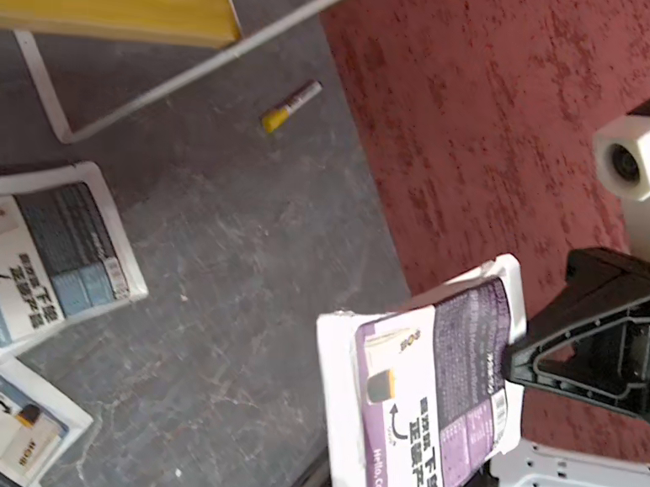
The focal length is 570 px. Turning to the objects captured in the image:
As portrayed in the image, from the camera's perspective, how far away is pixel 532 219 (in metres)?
0.75

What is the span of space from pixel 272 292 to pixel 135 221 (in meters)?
0.15

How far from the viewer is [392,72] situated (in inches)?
31.98

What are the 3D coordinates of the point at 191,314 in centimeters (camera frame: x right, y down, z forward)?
(-10.4, 5.6, 47.9)

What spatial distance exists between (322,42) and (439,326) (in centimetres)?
61.3

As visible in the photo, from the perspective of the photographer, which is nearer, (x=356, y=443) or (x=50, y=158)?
(x=356, y=443)

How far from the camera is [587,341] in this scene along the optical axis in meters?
0.28

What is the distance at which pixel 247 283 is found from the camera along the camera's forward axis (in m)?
0.54

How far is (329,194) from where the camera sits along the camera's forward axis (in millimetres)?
692

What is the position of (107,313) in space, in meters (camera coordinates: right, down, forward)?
(-0.147, 0.047, 0.421)

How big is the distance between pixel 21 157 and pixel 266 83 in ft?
0.98

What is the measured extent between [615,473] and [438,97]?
506mm

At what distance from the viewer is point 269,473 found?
0.50m

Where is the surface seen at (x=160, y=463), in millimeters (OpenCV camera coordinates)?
(-114, 149, 421)

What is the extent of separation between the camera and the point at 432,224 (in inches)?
32.70

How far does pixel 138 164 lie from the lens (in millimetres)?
477

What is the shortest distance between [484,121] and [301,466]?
1.582ft

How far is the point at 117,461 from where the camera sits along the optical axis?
1.301 ft

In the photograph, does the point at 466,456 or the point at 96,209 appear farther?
the point at 96,209

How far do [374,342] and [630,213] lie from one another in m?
0.17

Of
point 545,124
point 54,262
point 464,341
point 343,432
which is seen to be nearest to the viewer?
point 343,432

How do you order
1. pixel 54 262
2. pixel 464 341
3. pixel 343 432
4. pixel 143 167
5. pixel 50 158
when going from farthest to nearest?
pixel 143 167
pixel 50 158
pixel 54 262
pixel 464 341
pixel 343 432
